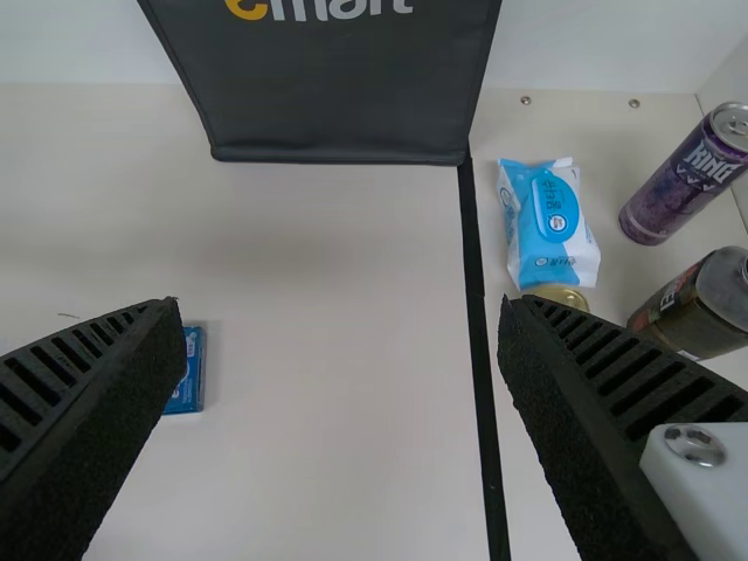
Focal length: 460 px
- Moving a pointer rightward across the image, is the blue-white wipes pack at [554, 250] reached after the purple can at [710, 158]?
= no
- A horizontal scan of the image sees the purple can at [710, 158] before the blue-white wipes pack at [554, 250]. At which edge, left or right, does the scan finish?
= left
